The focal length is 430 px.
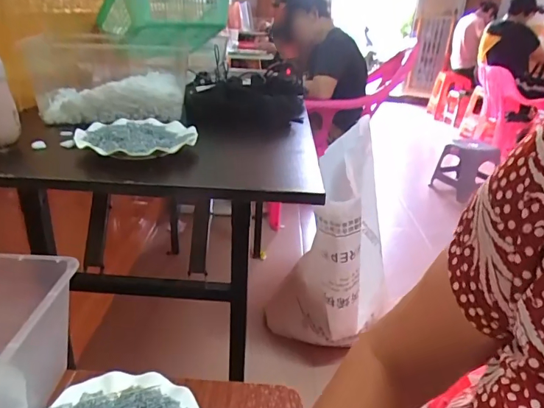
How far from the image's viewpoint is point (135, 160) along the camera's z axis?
2.090 ft

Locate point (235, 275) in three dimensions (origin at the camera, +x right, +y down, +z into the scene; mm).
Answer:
(-64, 126, 767)

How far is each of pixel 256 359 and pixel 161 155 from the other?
0.928m

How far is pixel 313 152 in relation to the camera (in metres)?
1.037

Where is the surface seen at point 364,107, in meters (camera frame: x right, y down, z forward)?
(0.414, -0.432, 1.946)

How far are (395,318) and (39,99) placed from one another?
32.55 inches

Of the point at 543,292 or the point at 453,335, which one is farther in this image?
the point at 453,335

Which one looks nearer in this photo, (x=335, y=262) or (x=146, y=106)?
(x=146, y=106)

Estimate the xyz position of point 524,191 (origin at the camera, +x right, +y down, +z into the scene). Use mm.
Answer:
(139, -7, 239)

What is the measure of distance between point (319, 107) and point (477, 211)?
1.515m

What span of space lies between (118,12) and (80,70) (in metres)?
0.199

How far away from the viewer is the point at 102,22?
4.397 feet

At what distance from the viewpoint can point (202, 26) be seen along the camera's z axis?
111.7 cm

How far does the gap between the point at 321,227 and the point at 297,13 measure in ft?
5.170

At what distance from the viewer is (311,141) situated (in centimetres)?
100.8

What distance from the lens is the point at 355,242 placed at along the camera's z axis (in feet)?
3.390

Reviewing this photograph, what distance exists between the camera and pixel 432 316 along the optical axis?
34.1 cm

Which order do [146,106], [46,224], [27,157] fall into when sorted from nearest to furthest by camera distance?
[27,157], [46,224], [146,106]

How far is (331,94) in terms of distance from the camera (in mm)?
1793

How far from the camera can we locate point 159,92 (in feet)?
2.829

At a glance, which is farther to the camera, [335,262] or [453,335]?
[335,262]

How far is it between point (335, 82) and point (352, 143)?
0.586 m

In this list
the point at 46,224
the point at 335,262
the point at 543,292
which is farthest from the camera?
the point at 335,262
